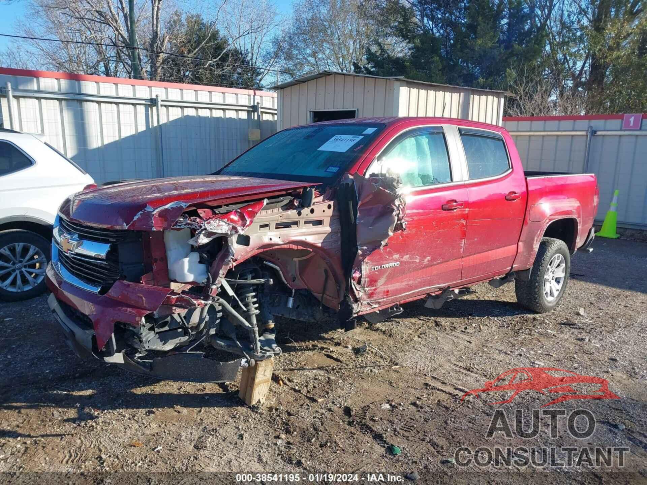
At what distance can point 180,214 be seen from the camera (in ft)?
9.47

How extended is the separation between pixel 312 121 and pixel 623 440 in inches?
359

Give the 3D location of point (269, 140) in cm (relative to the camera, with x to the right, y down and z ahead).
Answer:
(-53, -102, 518)

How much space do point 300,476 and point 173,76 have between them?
26542 millimetres

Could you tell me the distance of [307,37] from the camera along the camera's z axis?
3212 cm

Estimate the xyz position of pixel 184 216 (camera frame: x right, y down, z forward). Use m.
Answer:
(-0.78, -0.15, 2.94)

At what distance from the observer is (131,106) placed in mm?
10539

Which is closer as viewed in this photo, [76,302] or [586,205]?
[76,302]

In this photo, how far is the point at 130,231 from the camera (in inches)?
121

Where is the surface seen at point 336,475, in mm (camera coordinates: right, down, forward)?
(70, 1297, 2895)

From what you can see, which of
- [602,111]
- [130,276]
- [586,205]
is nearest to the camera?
[130,276]

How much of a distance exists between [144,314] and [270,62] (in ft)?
99.1

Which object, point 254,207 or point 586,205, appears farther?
point 586,205

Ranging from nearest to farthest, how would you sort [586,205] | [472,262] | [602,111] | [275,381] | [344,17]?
[275,381] < [472,262] < [586,205] < [602,111] < [344,17]

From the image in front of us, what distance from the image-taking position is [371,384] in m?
3.98

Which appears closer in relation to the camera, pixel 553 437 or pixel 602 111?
pixel 553 437

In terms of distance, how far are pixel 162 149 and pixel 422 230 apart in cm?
833

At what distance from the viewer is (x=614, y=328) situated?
544 centimetres

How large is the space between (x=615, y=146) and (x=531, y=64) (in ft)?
37.3

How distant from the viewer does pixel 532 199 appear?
207 inches

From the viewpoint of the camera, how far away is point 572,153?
11.5 metres

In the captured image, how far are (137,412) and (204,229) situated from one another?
4.78 feet

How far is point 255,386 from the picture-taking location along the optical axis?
354 centimetres
